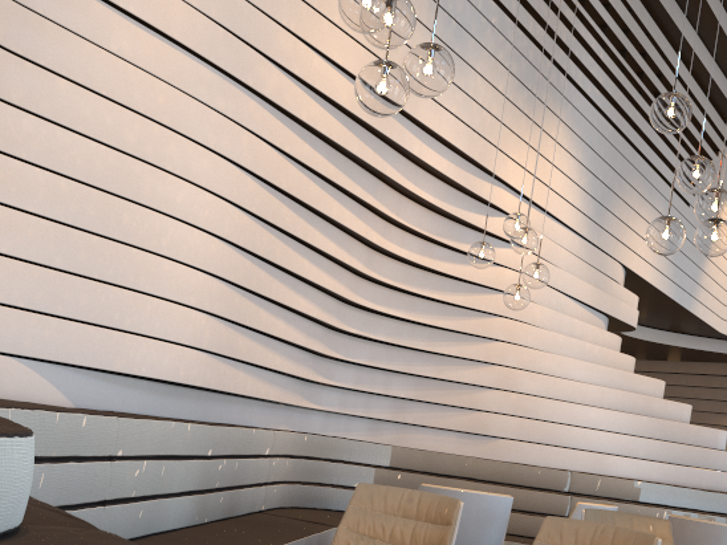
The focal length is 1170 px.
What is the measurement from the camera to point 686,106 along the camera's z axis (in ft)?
16.0

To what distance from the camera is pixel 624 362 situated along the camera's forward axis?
10236 mm

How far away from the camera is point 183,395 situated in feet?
19.3

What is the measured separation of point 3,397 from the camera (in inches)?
173

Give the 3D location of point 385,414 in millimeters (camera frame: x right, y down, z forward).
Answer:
(161, 1038, 8530)

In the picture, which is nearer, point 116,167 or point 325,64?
point 116,167

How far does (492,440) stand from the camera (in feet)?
28.8

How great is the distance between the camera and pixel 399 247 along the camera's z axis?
7835mm

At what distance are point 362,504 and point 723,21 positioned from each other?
846cm

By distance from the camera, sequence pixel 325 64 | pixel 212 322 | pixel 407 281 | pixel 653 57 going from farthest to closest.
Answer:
pixel 653 57, pixel 407 281, pixel 325 64, pixel 212 322

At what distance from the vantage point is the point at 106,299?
4.86 meters

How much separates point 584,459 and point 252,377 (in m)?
3.52

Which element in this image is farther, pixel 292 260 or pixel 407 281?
pixel 407 281

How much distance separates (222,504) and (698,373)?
12592mm

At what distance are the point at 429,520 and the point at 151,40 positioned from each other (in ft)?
7.71

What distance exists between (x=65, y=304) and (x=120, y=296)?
0.33m

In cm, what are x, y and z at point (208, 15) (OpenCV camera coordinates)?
(-68, -112, 538)

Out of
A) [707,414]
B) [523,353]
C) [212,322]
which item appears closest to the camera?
[212,322]

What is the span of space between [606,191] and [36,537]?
907 centimetres

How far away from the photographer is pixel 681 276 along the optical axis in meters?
13.1

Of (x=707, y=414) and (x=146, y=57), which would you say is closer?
(x=146, y=57)

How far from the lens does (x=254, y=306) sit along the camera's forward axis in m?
6.25

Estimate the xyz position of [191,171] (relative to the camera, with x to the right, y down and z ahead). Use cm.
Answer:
(-77, -44, 535)
